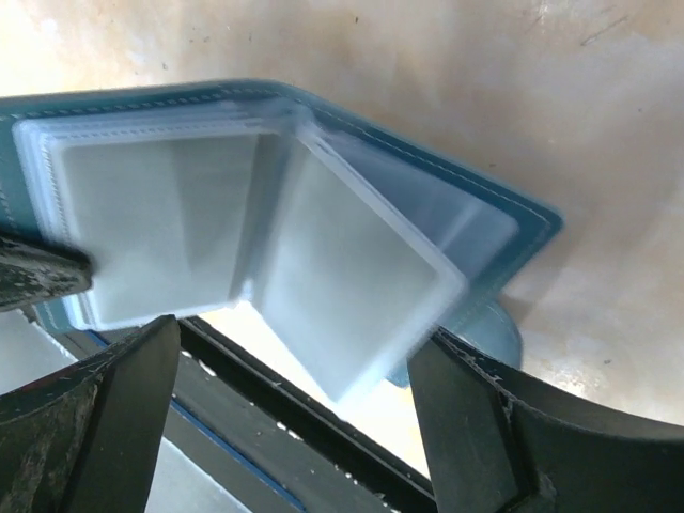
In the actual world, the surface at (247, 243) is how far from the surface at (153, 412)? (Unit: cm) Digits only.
6.0
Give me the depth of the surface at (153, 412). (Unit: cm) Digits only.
11.7
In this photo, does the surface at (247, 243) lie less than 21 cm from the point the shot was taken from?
Yes
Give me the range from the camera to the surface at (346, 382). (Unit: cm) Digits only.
15.6
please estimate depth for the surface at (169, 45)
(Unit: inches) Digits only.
7.1
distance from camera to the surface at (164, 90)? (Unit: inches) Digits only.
4.2
